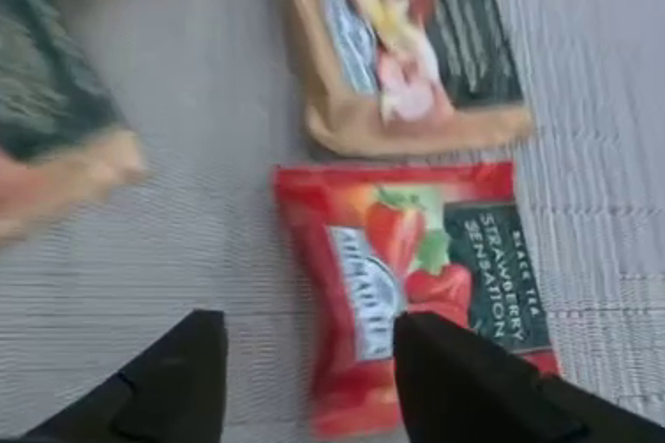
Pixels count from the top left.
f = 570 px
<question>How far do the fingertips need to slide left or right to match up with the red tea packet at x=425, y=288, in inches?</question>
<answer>right: 1.2 in</answer>
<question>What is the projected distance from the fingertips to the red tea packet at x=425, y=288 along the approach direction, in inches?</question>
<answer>1.2 in</answer>
